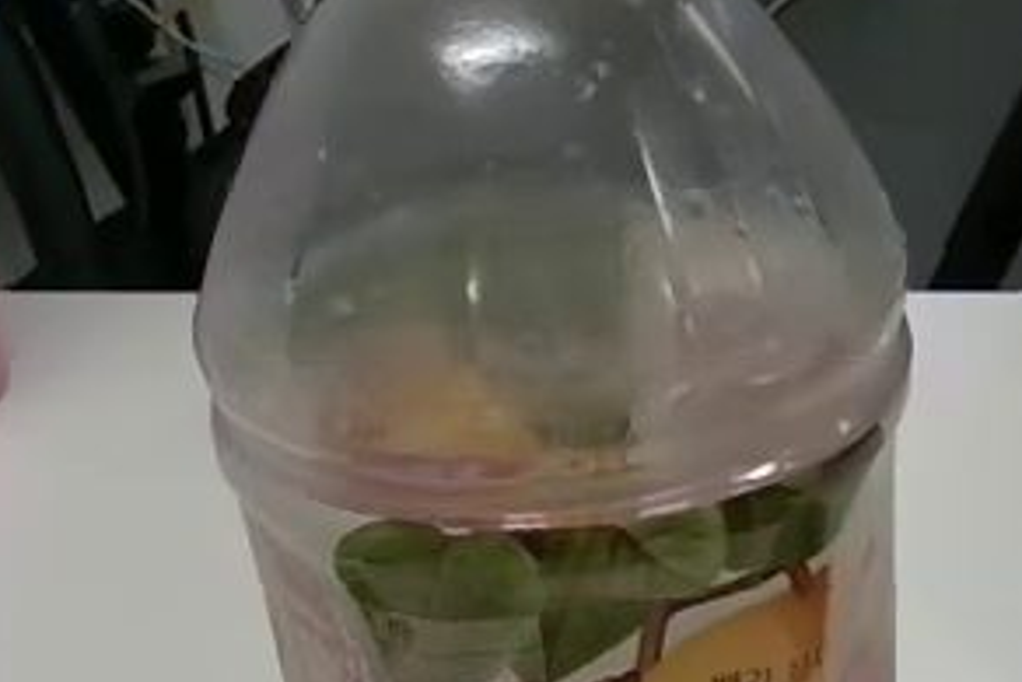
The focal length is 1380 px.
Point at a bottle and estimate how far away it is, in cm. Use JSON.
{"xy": [554, 372], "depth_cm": 10.6}
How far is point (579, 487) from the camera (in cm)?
10.8
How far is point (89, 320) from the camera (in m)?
0.506
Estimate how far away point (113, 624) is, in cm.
33.8
